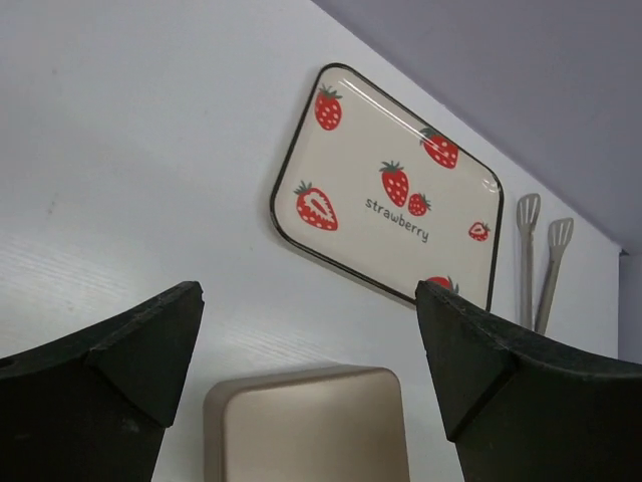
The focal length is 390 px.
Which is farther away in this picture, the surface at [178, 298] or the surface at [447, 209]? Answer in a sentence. That's the surface at [447, 209].
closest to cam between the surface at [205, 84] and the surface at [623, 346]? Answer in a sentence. The surface at [205, 84] is closer.
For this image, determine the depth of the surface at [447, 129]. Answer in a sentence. The camera is 61.8 cm from the surface at [447, 129].
